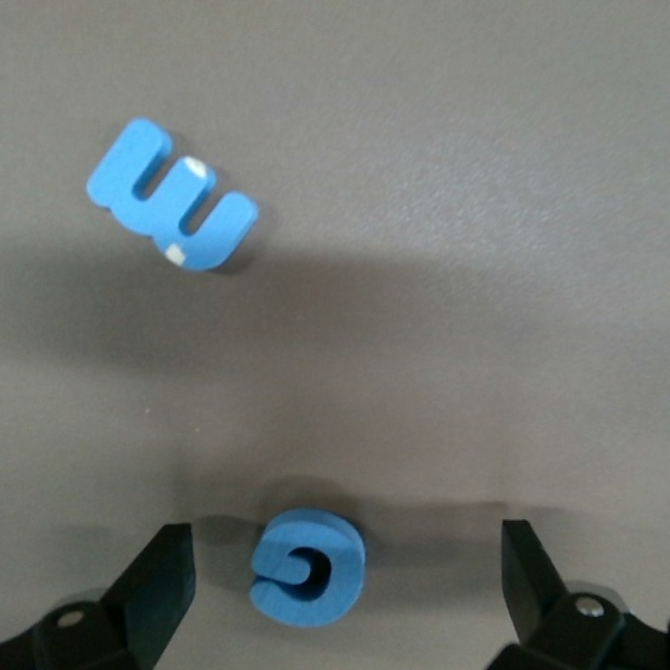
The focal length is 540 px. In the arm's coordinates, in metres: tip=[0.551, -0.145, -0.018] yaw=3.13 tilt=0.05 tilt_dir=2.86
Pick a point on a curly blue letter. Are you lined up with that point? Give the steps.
Curly blue letter: pixel (306, 563)
Spot straight below the gripper: (347, 533)
Error right in the image ≈ -0.011 m
Error up in the image ≈ 0.000 m
Image right, in the arm's axes = (cos(yaw), sin(yaw)) = (cos(3.13), sin(3.13)) = (-1.000, 0.012)
Image up, in the arm's axes = (-sin(yaw), cos(yaw)) = (-0.012, -1.000)
Move = error right × image right + error up × image up = -0.011 × (-1.000, 0.012) + 0.000 × (-0.012, -1.000) = (0.011, 0.000) m
New position = tip + move = (0.551, -0.145) + (0.011, 0.000) = (0.562, -0.145) m
Length of the move = √(0.011² + 0.000²) = 0.011 m
Lined up (within 0.02 m)? 0.011 < 0.02, so yes
